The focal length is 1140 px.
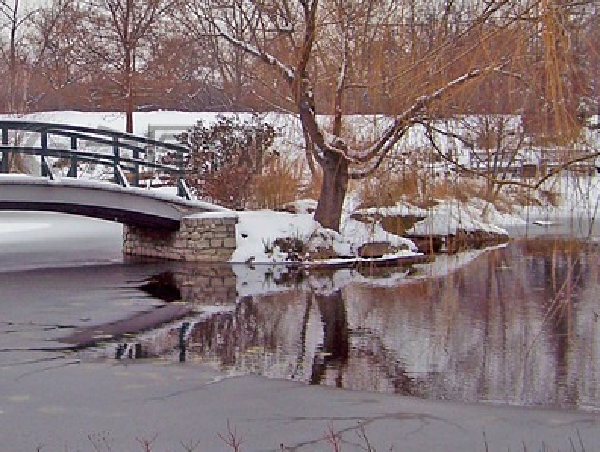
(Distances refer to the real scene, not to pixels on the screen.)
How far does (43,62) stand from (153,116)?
5.62 meters

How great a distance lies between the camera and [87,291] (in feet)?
59.2

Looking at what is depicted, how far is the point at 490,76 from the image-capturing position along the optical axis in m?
5.20

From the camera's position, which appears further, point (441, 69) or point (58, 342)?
point (58, 342)

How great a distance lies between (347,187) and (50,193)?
19.0ft

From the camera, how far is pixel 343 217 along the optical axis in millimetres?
22612

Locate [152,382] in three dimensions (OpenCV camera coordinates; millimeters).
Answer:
(-1454, 1542, 11299)

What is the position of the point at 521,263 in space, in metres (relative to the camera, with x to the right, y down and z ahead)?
(4.00, 0.65, 21.81)

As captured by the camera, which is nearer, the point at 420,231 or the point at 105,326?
the point at 105,326

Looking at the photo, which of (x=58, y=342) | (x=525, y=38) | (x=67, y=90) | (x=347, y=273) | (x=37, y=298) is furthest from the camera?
(x=67, y=90)

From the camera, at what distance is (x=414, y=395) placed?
11168 millimetres

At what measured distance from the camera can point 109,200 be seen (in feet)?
69.9

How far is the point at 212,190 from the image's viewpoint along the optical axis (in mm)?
24829

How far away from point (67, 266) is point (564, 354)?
10994 millimetres

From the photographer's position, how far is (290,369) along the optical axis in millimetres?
12453

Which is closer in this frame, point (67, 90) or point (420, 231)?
point (420, 231)

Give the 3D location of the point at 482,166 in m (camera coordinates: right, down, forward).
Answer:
(0.97, -0.33, 6.38)

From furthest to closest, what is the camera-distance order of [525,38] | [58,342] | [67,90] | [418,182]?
[67,90]
[58,342]
[418,182]
[525,38]

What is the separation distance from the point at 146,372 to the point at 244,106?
1523 centimetres

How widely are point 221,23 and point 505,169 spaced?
1810cm

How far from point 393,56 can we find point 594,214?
46.4 inches

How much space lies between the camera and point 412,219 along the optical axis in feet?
79.7

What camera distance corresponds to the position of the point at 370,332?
582 inches
